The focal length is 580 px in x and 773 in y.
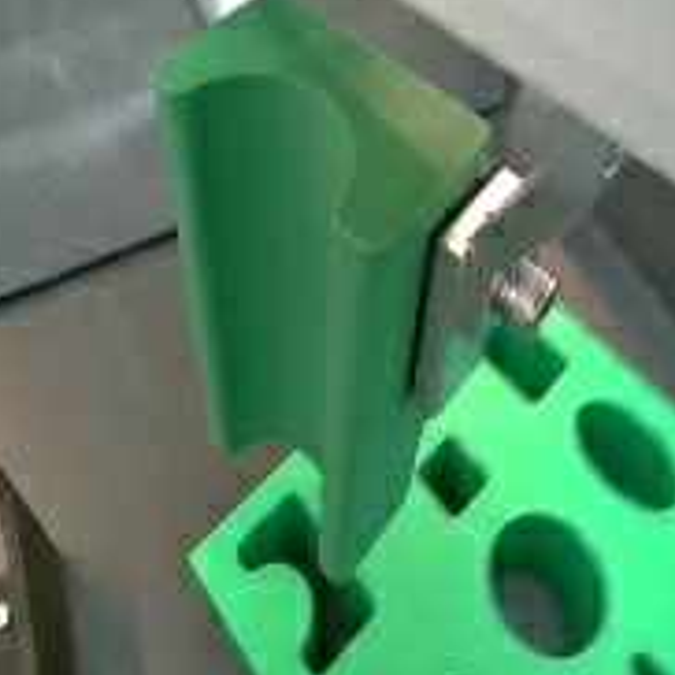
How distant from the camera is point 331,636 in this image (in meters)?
0.29

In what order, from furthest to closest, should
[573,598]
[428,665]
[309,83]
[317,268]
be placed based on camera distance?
[573,598]
[428,665]
[317,268]
[309,83]

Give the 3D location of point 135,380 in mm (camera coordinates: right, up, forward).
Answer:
(-136, -22, 383)

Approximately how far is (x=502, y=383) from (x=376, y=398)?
0.696 feet

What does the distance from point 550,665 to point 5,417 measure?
0.34 m

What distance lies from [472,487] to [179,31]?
332 mm

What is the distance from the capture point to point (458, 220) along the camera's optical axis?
10.5 centimetres

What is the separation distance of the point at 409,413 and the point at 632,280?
0.34 m

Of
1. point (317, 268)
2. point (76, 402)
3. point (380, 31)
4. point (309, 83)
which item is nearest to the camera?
point (309, 83)

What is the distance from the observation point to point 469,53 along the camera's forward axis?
19.99 inches

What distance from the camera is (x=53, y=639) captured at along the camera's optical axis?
26.9 cm

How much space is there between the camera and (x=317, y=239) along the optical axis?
13.8 centimetres

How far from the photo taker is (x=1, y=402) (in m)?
0.37

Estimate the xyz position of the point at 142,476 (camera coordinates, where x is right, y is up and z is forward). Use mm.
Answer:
(-120, -64, 347)

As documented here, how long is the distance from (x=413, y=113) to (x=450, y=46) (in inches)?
16.76

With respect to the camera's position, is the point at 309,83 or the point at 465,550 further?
the point at 465,550

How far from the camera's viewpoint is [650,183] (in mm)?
403

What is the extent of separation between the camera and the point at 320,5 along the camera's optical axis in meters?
0.47

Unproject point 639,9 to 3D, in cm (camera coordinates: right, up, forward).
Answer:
(3.2, 2.6, 6.4)

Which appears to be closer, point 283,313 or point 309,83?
point 309,83

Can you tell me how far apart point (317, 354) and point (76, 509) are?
24.2cm

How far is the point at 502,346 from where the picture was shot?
0.36 meters
